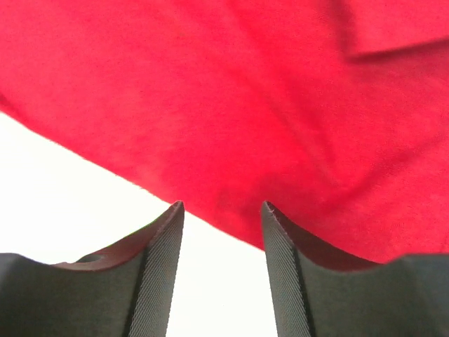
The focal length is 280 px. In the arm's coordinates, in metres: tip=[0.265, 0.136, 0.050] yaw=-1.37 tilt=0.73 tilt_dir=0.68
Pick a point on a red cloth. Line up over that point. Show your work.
Red cloth: pixel (307, 105)
Where the gripper would land: (244, 187)
Offset right in the image ≈ 0.037 m
Offset up in the image ≈ 0.053 m
Image right, in the arm's axes = (cos(yaw), sin(yaw)) = (cos(-1.37), sin(-1.37)) = (0.199, -0.980)
Image up, in the arm's axes = (-sin(yaw), cos(yaw)) = (0.980, 0.199)
Move = offset right · image right + offset up · image up = 0.037 · (0.199, -0.980) + 0.053 · (0.980, 0.199) = (0.059, -0.026) m
Goal = tip + move = (0.265, 0.136) + (0.059, -0.026) = (0.324, 0.110) m
Length of the move = √(0.059² + (-0.026)²) = 0.064 m
Lined up before the move (within 0.02 m)? 0.064 ≥ 0.02, so no
